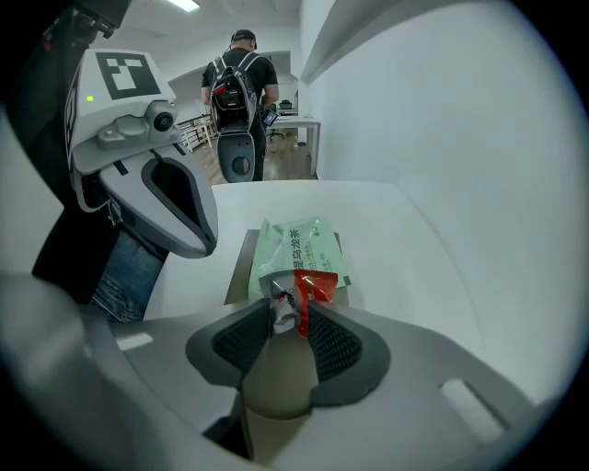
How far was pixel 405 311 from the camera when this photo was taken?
15.4 centimetres

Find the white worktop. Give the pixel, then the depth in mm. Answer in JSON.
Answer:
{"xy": [386, 230], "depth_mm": 255}

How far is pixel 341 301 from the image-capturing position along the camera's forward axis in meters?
0.12

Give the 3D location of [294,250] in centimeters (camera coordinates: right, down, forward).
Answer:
(0.5, 1.9, 14.5)

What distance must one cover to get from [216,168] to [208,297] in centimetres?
307.1

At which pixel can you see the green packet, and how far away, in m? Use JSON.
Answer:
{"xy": [307, 250], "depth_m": 0.149}

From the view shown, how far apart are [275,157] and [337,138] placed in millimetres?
2037

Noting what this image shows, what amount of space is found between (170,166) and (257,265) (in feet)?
0.41

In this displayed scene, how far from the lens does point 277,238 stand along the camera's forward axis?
0.15m

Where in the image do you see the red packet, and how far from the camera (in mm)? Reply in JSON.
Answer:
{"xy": [317, 286], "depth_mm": 119}

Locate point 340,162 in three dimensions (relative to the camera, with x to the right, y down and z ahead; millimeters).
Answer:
(377, -538, 958)

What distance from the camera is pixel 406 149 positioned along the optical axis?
320 mm

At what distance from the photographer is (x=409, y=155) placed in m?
0.31

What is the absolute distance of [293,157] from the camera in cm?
266.0

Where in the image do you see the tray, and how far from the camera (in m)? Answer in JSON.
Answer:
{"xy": [240, 267], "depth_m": 0.138}

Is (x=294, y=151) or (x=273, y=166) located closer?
(x=273, y=166)

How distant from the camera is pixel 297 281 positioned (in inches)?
4.77

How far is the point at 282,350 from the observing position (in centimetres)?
9.2

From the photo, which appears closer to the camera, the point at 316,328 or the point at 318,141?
the point at 316,328

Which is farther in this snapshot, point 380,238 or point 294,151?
point 294,151

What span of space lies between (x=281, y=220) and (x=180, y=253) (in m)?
0.20
